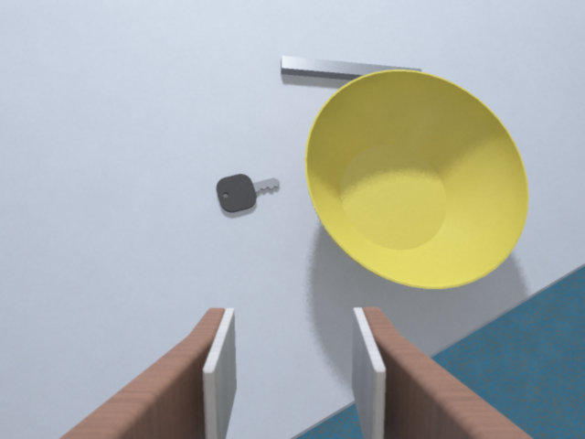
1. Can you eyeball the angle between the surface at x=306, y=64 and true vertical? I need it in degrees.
Approx. 90°.
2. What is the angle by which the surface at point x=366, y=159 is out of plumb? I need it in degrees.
Approx. 90°.
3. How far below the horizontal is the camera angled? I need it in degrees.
Approx. 70°.
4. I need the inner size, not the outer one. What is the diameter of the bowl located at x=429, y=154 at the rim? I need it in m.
Approx. 0.149 m.
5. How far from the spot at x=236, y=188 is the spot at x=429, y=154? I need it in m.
Approx. 0.148 m.
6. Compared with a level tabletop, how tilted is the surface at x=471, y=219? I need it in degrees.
Approx. 46°.
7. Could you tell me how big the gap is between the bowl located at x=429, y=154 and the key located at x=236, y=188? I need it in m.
Approx. 0.034 m.
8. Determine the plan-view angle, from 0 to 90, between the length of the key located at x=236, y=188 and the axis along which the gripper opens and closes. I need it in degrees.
Approx. 19°.
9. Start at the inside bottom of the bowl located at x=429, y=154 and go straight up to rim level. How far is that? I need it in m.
Approx. 0.045 m.
